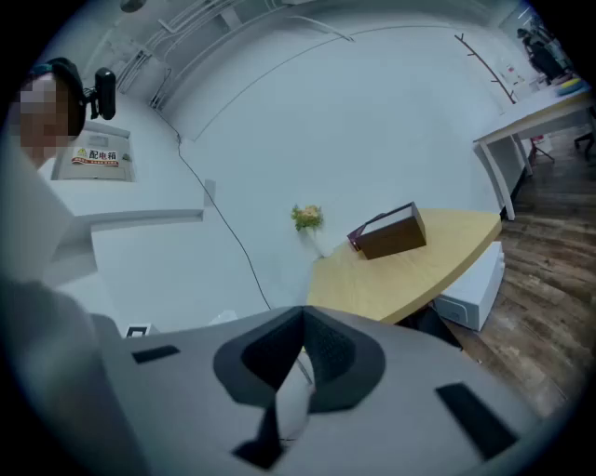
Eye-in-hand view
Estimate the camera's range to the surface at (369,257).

45.8 cm

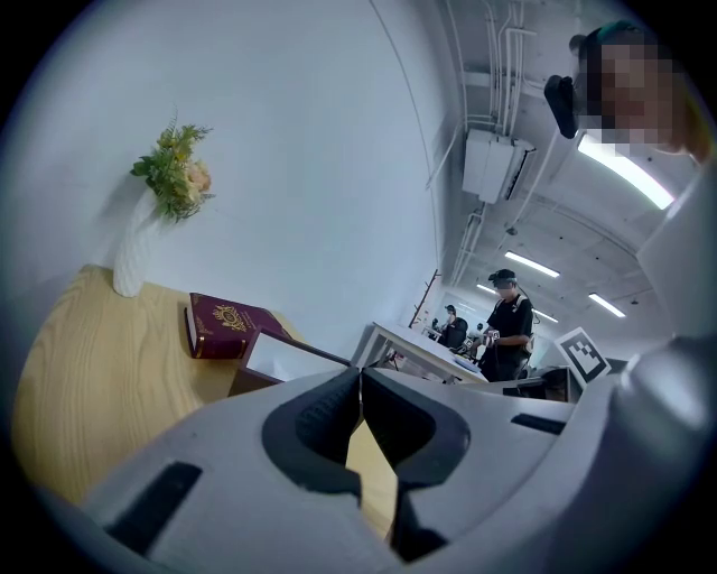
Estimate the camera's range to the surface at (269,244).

48.1 cm

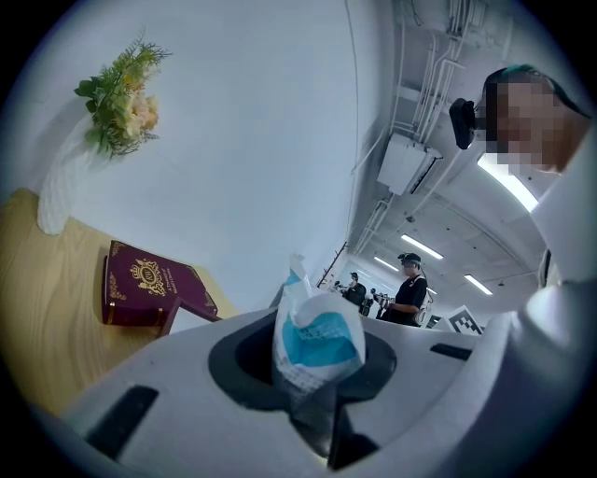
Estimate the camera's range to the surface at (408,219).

265.1 cm

